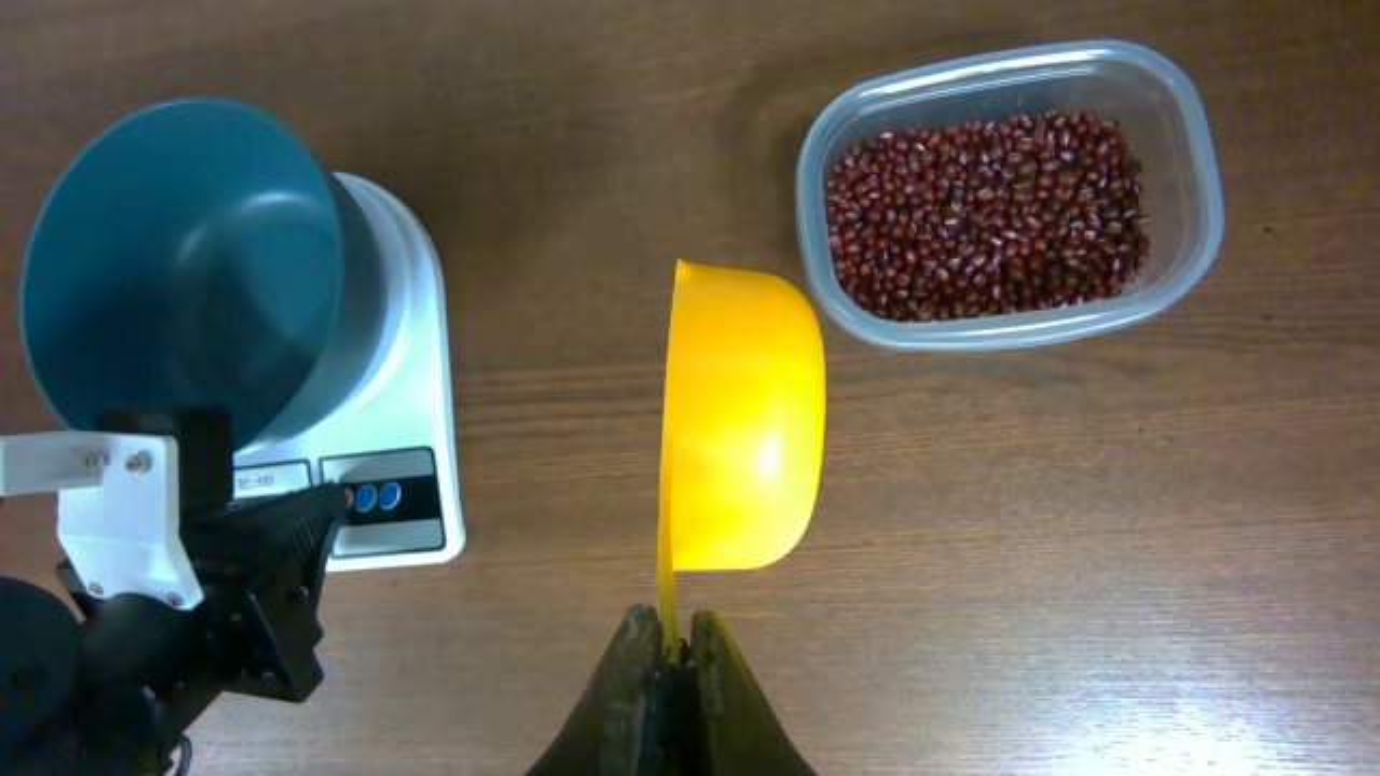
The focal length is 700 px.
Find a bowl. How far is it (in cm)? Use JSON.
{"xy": [1109, 76], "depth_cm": 28.9}
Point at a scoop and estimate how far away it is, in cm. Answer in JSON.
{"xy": [744, 354], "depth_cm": 10.0}
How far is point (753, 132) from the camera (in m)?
0.383
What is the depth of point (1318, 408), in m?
0.326
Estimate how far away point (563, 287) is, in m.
0.391
